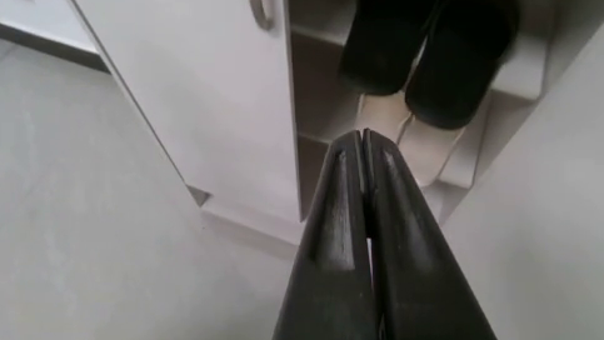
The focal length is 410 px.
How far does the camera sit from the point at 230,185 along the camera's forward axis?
0.868 m

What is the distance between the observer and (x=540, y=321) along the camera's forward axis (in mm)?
406

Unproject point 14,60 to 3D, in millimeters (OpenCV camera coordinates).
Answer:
(-887, -340, 1341)

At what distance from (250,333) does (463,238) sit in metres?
0.569

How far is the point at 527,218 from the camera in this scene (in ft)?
1.397

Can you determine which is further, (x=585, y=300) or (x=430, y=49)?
(x=430, y=49)

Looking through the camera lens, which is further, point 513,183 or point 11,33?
point 11,33

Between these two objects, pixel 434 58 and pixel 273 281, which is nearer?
pixel 434 58

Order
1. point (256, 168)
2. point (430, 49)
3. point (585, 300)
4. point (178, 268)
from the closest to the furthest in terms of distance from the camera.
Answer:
1. point (585, 300)
2. point (430, 49)
3. point (256, 168)
4. point (178, 268)

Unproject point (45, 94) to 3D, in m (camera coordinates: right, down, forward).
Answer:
(-0.756, -0.225, 1.277)

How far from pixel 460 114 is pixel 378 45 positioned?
0.406ft

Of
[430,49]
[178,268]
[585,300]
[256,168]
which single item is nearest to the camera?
[585,300]

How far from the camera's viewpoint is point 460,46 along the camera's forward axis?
1.513ft

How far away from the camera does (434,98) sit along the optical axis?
1.436 ft

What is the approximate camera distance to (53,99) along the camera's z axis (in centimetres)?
126.9

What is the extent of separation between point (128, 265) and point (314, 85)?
25.73 inches

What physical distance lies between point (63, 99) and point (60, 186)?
0.290 m

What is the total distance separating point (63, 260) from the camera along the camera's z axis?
105.2 cm

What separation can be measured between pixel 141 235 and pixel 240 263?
10.36 inches

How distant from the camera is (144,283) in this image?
1.019 m

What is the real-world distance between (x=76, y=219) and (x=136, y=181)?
169 millimetres

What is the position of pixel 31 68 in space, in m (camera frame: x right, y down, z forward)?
(-0.825, -0.314, 1.324)

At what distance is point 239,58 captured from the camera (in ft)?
1.635
